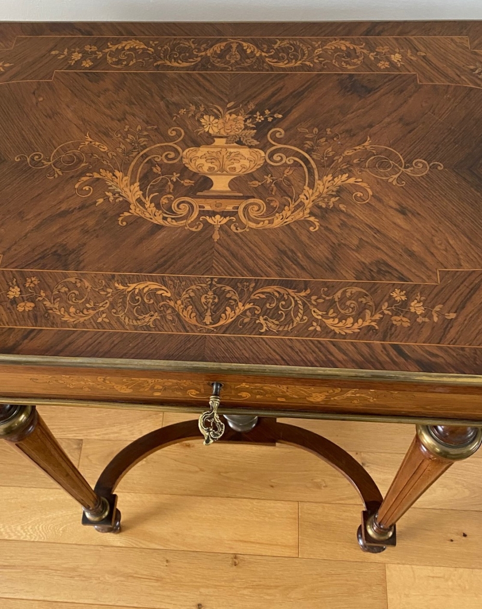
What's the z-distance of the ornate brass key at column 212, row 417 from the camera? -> 0.927 metres.
